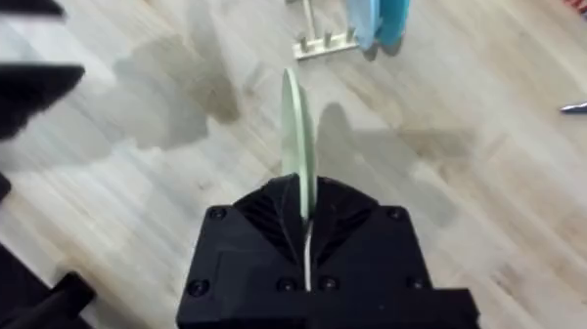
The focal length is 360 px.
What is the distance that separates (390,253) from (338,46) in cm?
32.3

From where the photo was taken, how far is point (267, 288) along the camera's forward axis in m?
0.112

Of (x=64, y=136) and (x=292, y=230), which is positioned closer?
(x=292, y=230)

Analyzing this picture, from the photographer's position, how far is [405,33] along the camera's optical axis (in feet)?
1.347

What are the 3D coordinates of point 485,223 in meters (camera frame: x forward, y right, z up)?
(0.425, 0.232, -0.071)

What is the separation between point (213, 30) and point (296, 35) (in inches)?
3.94

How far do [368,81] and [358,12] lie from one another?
8.6cm

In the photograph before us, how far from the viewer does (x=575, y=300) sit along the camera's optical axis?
42.6 centimetres

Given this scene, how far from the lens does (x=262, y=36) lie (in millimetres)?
425

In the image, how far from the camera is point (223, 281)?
0.116 metres

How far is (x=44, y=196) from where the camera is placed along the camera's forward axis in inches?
18.45

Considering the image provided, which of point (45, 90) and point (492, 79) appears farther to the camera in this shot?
point (492, 79)

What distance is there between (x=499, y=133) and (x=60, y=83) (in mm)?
431

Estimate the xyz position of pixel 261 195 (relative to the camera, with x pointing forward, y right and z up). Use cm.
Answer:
(16.5, -1.5, -1.4)

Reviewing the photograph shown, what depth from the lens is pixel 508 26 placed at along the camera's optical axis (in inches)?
15.75

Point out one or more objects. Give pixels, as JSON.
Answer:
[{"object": "cream plate", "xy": [296, 137]}]

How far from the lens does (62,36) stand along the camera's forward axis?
1.465 ft

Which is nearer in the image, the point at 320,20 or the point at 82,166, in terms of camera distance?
the point at 320,20
